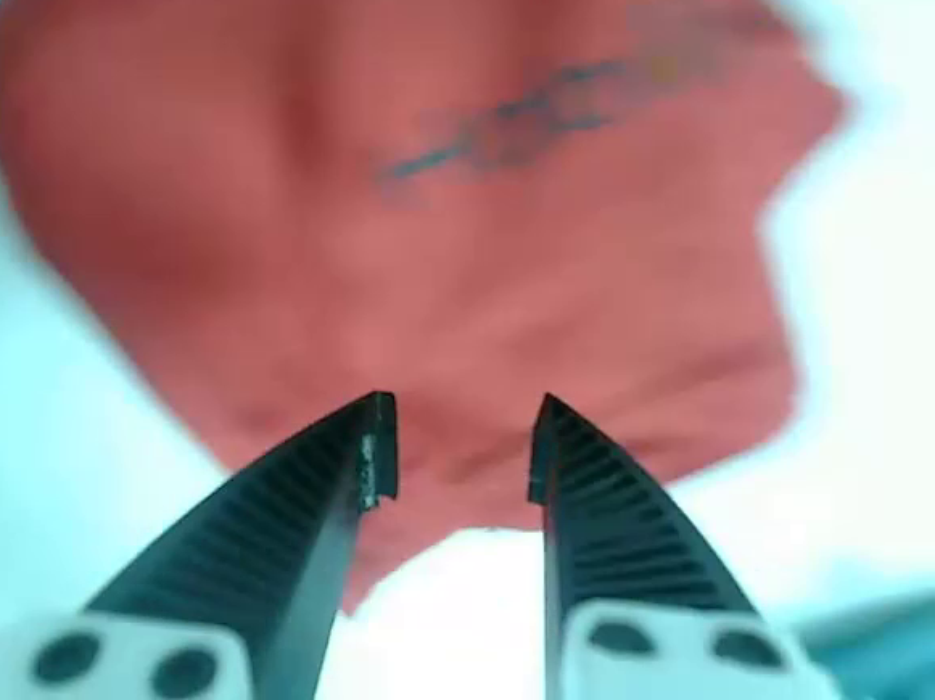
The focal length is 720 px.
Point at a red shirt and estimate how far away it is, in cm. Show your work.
Location: (388, 203)
Edge pixels: (57, 269), (765, 269)
Size in pixels = 765 - 57 = 708 px
Actual size ≈ 17.7 cm
Distance = focal length × actual size / size in pixels = 720 × 17.7 / 708 = 18.0 cm
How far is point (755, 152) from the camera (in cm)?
17.2
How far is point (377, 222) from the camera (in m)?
0.178
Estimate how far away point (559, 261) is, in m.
0.182
